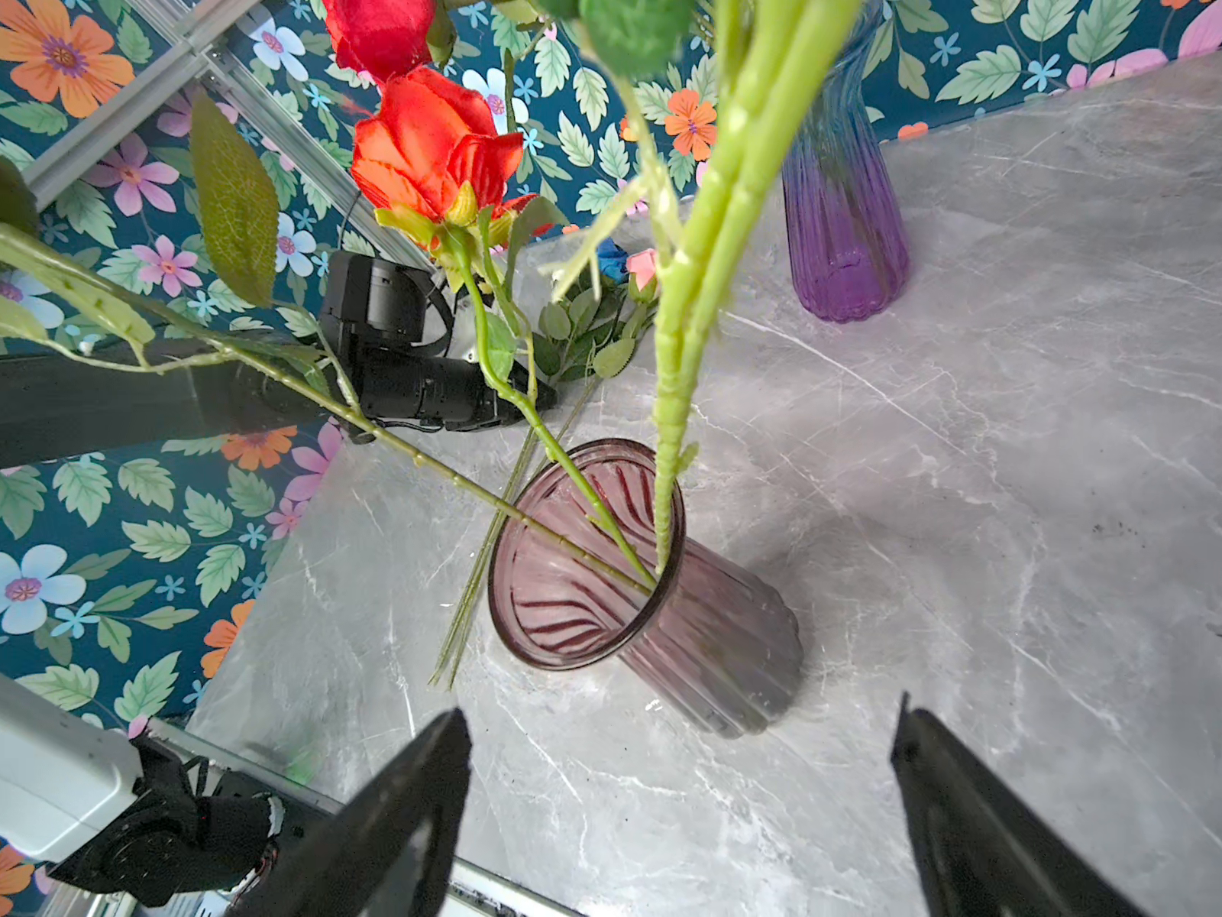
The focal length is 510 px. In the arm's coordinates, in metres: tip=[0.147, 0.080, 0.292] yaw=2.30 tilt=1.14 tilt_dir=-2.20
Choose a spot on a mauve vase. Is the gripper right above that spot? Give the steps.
Mauve vase: pixel (709, 638)
Going straight down, the gripper lands at: (883, 801)
Offset right in the image ≈ -0.053 m
Offset up in the image ≈ 0.062 m
Image right, in the arm's axes = (cos(yaw), sin(yaw)) = (cos(2.30), sin(2.30)) = (-0.666, 0.746)
Image up, in the arm's axes = (-sin(yaw), cos(yaw)) = (-0.746, -0.666)
Move = offset right * image right + offset up * image up = -0.053 * (-0.666, 0.746) + 0.062 * (-0.746, -0.666) = (-0.011, -0.081) m
Target = tip + move = (0.147, 0.080) + (-0.011, -0.081) = (0.136, -0.001) m
Length of the move = sqrt((-0.011)^2 + (-0.081)^2) = 0.082 m
Lined up (within 0.02 m)? 0.082 >= 0.02, so no
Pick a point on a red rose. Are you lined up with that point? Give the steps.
Red rose: pixel (367, 40)
Going straight down, the gripper lands at: (883, 801)
Offset right in the image ≈ -0.127 m
Offset up in the image ≈ 0.277 m
Image right, in the arm's axes = (cos(yaw), sin(yaw)) = (cos(2.30), sin(2.30)) = (-0.666, 0.746)
Image up, in the arm's axes = (-sin(yaw), cos(yaw)) = (-0.746, -0.666)
Move = offset right * image right + offset up * image up = -0.127 * (-0.666, 0.746) + 0.277 * (-0.746, -0.666) = (-0.122, -0.279) m
Target = tip + move = (0.147, 0.080) + (-0.122, -0.279) = (0.025, -0.199) m
Length of the move = sqrt((-0.122)^2 + (-0.279)^2) = 0.305 m
Lined up (within 0.02 m)? 0.305 >= 0.02, so no
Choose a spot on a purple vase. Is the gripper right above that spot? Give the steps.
Purple vase: pixel (846, 231)
Going straight down, the gripper lands at: (883, 801)
Offset right in the image ≈ 0.068 m (measured in the arm's xy plane; from this camera angle, the point appears left of the landing spot)
Offset up in the image ≈ 0.359 m
Image right, in the arm's axes = (cos(yaw), sin(yaw)) = (cos(2.30), sin(2.30)) = (-0.666, 0.746)
Image up, in the arm's axes = (-sin(yaw), cos(yaw)) = (-0.746, -0.666)
Move = offset right * image right + offset up * image up = 0.068 * (-0.666, 0.746) + 0.359 * (-0.746, -0.666) = (-0.313, -0.188) m
Target = tip + move = (0.147, 0.080) + (-0.313, -0.188) = (-0.166, -0.108) m
Length of the move = sqrt((-0.313)^2 + (-0.188)^2) = 0.365 m
Lined up (within 0.02 m)? 0.365 >= 0.02, so no
